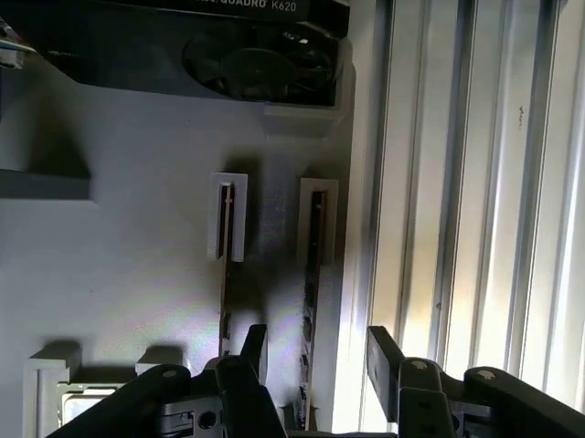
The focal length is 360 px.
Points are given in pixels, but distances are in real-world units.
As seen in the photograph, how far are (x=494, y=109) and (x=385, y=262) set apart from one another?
0.299 feet

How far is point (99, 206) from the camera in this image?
0.159m

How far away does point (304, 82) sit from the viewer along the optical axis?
0.120 m

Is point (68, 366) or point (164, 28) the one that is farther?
point (68, 366)

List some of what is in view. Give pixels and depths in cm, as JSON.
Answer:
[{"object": "slatted metal table", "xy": [475, 182], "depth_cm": 17.4}, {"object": "ram", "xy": [313, 265], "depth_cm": 16.4}, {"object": "grey holder", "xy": [239, 215], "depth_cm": 14.9}, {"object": "fan", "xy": [239, 50], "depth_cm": 10.4}]

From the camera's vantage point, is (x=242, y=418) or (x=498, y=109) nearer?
(x=242, y=418)

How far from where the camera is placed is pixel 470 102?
17.2 cm

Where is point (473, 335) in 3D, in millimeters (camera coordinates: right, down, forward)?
(90, 56, 179)

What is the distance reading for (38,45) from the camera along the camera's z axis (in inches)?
4.17

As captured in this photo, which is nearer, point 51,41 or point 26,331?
point 51,41

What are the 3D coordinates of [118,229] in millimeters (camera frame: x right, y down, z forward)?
(-78, 3, 160)

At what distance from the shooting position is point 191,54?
0.106 m

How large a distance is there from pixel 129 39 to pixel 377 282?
13.9 cm

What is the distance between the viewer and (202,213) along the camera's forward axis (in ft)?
0.530

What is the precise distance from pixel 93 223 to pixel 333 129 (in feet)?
0.376

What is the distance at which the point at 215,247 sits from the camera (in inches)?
5.87

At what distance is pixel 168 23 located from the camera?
0.093 meters

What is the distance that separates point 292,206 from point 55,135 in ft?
0.357
